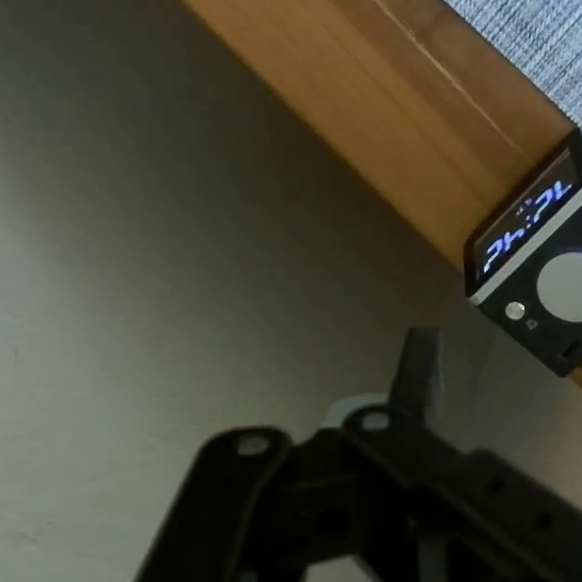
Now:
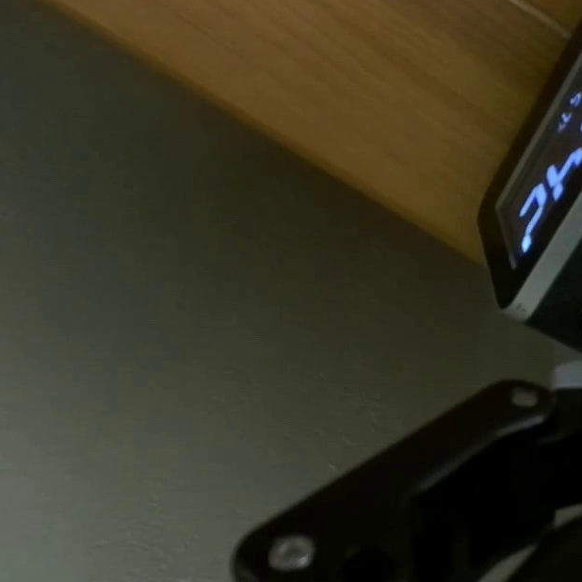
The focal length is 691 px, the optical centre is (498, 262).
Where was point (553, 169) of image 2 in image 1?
[508, 234]
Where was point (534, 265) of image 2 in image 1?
[487, 280]
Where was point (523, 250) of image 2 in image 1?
[484, 270]
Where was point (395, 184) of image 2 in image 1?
[421, 215]
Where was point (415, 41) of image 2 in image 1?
[453, 146]
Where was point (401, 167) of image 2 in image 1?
[427, 207]
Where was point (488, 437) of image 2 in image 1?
on the gripper
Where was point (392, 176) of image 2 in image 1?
[421, 211]
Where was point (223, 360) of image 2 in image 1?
[254, 291]
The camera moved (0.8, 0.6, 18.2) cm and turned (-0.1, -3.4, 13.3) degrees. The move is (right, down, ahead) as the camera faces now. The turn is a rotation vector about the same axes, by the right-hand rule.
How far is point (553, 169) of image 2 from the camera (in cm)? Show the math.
Same point in image 1: (508, 234)
Lens distortion: small
Corrected for the turn = (508, 234) rotated by (0.1, 3.4, -13.3) degrees = (542, 226)
Shift in y = 226 − 169 = 57 px
Pixels from centre = 226 − 262 = -36 px
Depth = (focal length × move down − pixels from centre × move ahead) ÷ shift = (691 × 0.6 − (-36) × 18.2) ÷ 57 = (414.6 − (-655.2)) ÷ 57 = 1069.8 ÷ 57 = 18.8 cm
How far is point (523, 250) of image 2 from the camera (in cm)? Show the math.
Same point in image 1: (484, 270)
Lens distortion: small
Corrected for the turn = (484, 270) rotated by (0.1, 3.4, -13.3) degrees = (527, 267)
Shift in y = 267 − 250 = 17 px
Pixels from centre = 267 − 262 = 5 px
Depth = (focal length × move down − pixels from centre × move ahead) ÷ shift = (691 × 0.6 − 5 × 18.2) ÷ 17 = (414.6 − 91) ÷ 17 = 323.6 ÷ 17 = 19.0 cm
